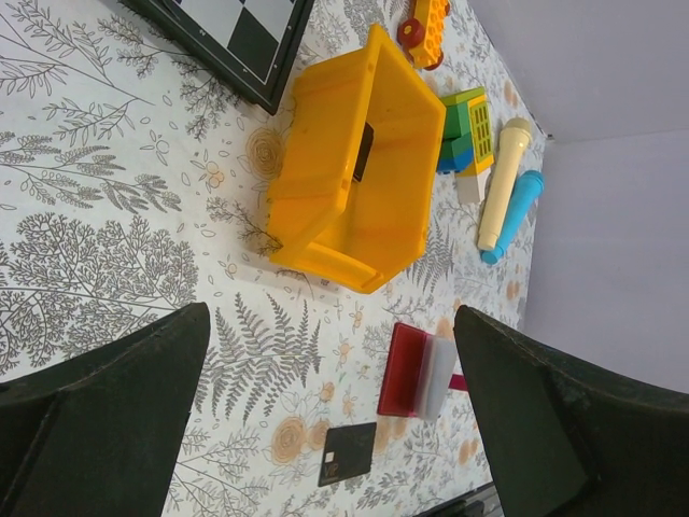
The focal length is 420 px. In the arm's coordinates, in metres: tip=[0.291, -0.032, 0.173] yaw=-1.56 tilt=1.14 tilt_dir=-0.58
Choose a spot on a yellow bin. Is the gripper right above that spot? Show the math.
Yellow bin: at (348, 231)
Spot straight below the gripper: (126, 287)
Offset right in the picture: about 0.205 m
Offset up in the picture: about 0.044 m
Picture right, in the arm's axes = (cos(yaw), sin(yaw)) = (cos(-1.56), sin(-1.56)) = (0.011, -1.000)
Picture up, in the arm's axes = (-sin(yaw), cos(yaw)) = (1.000, 0.011)
Move = offset right * picture right + offset up * picture up = 0.205 * (0.011, -1.000) + 0.044 * (1.000, 0.011) = (0.046, -0.205) m
Goal = tip + move = (0.291, -0.032) + (0.046, -0.205) = (0.337, -0.237) m
Length of the move = sqrt(0.046^2 + (-0.205)^2) = 0.210 m
Lined up (within 0.02 m)? 0.210 >= 0.02, so no
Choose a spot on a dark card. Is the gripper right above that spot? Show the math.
Dark card: at (348, 451)
Spot straight below the gripper: (126, 287)
Offset right in the picture: about 0.221 m
Offset up in the picture: about -0.177 m
Picture right, in the arm's axes = (cos(yaw), sin(yaw)) = (cos(-1.56), sin(-1.56)) = (0.011, -1.000)
Picture up, in the arm's axes = (-sin(yaw), cos(yaw)) = (1.000, 0.011)
Move = offset right * picture right + offset up * picture up = 0.221 * (0.011, -1.000) + (-0.177) * (1.000, 0.011) = (-0.175, -0.223) m
Goal = tip + move = (0.291, -0.032) + (-0.175, -0.223) = (0.116, -0.255) m
Length of the move = sqrt((-0.175)^2 + (-0.223)^2) = 0.283 m
Lined up (within 0.02 m)? 0.283 >= 0.02, so no
